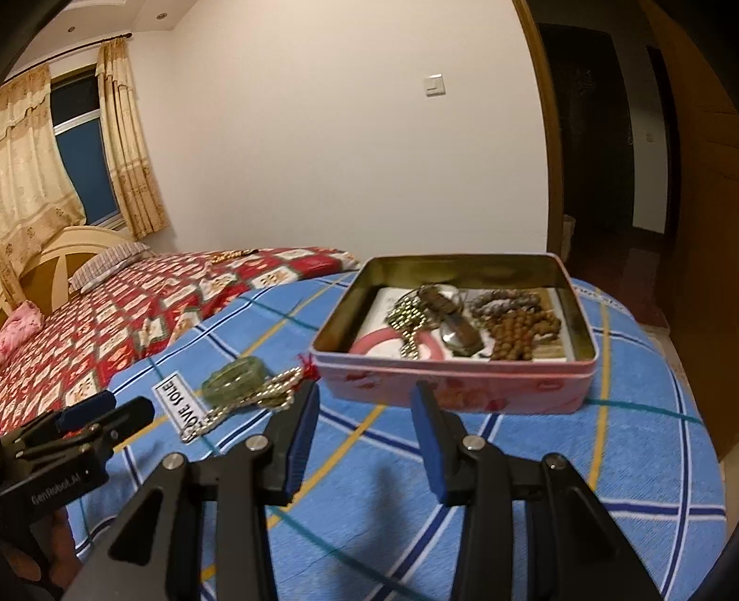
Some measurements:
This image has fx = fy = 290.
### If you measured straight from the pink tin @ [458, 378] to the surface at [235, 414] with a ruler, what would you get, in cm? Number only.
18.0

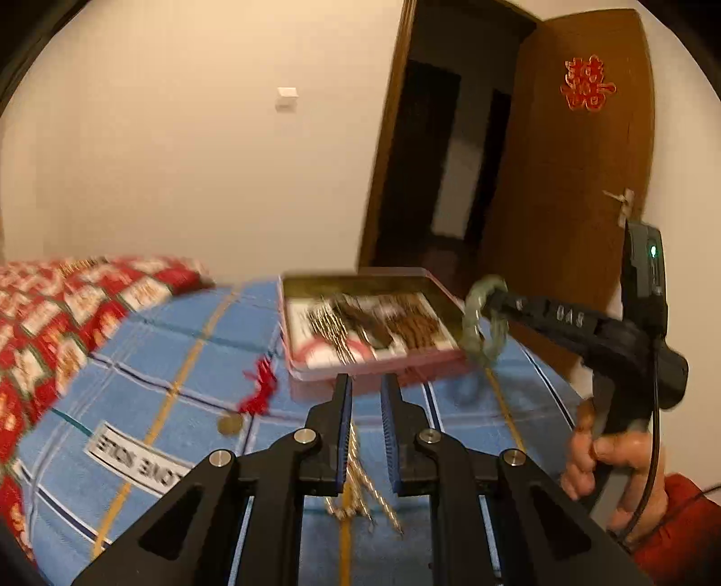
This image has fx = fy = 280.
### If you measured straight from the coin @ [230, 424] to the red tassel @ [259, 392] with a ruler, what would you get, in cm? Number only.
4.0

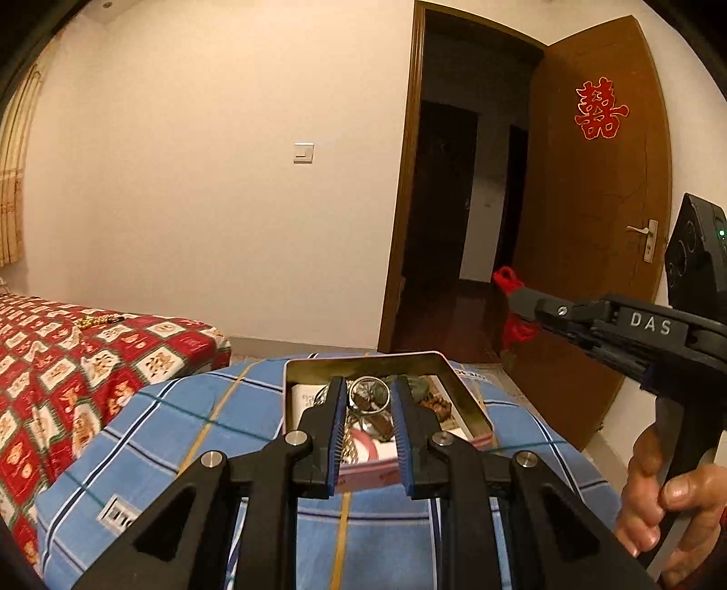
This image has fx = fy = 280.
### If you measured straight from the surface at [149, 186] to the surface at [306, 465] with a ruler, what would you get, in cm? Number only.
163.1

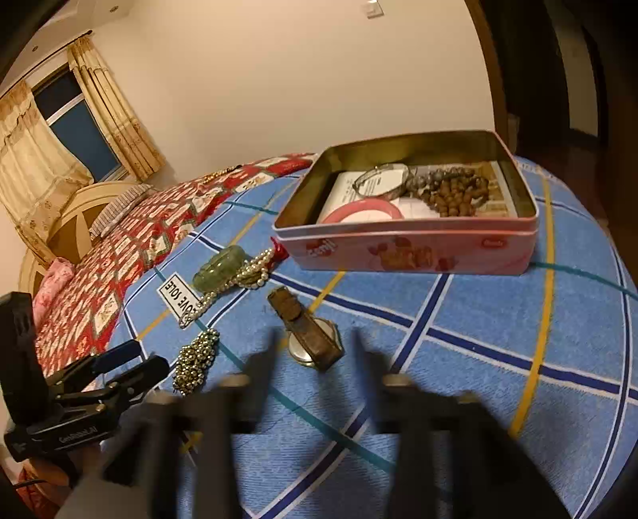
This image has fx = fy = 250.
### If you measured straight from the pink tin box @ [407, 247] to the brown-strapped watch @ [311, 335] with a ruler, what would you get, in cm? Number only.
8.3

